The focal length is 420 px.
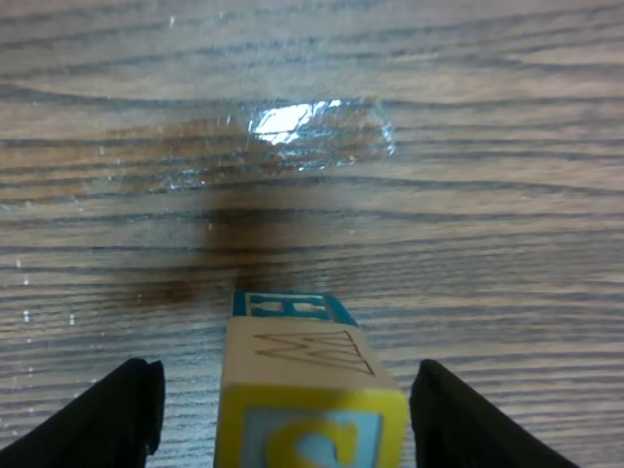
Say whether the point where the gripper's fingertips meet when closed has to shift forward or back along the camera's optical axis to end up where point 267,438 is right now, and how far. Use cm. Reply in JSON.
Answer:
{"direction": "back", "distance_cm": 2.8}

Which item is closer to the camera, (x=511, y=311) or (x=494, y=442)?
(x=494, y=442)

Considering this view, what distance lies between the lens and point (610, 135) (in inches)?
5.28

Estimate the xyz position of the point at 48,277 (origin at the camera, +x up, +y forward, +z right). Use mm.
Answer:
(-12, 114, -75)

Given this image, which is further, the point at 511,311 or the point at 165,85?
the point at 511,311

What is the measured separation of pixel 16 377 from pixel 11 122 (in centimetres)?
7.3

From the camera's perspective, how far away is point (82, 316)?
4.59 inches

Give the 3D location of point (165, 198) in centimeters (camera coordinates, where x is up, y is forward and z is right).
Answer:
(1.0, 11.6, -4.1)

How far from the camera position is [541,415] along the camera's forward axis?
14.4cm

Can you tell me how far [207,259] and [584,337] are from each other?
12.2 cm

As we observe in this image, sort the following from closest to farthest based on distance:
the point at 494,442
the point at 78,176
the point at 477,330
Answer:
1. the point at 494,442
2. the point at 78,176
3. the point at 477,330

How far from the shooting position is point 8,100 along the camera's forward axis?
10.6cm

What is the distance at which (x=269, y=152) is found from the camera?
0.390 feet

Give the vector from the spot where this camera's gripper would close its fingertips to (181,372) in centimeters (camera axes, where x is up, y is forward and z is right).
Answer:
(-0.8, 2.9, -2.9)

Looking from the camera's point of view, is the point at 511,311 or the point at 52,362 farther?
the point at 511,311

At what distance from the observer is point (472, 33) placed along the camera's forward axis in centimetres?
12.3

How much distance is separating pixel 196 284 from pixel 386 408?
0.231ft

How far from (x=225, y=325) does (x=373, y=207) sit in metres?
0.056

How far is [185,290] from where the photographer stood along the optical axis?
0.395 ft

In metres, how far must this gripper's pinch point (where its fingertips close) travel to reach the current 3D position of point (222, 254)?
0.042

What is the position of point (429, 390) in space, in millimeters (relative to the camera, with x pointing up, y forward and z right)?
(-32, 88, 24)

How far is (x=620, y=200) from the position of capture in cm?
13.8

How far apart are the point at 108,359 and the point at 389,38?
123mm

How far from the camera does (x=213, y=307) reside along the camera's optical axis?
12.2 centimetres

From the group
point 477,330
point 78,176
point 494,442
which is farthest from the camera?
point 477,330

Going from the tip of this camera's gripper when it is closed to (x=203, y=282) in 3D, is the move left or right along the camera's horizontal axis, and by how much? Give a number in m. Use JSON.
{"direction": "left", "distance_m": 0.022}

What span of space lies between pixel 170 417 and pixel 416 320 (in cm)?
8.1
